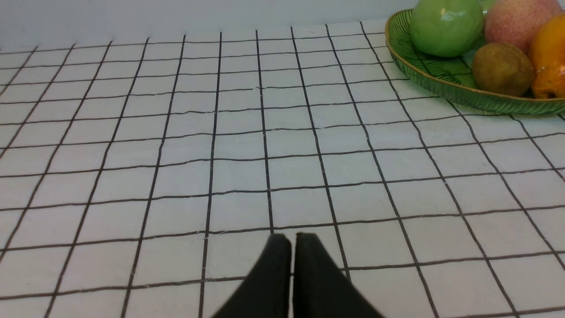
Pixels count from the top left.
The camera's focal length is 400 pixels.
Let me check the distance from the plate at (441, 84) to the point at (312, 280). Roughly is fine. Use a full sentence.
As the crow flies, the plate at (441, 84) to the point at (312, 280) is 36 centimeters.

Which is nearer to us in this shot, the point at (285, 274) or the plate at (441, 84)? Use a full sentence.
The nearer to the camera, of the point at (285, 274) and the plate at (441, 84), is the point at (285, 274).

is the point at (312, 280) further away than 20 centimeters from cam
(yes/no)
no

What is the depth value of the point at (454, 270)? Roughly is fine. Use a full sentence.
Seen from the camera, the point at (454, 270) lies at a depth of 27 centimeters.

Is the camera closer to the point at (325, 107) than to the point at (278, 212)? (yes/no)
no

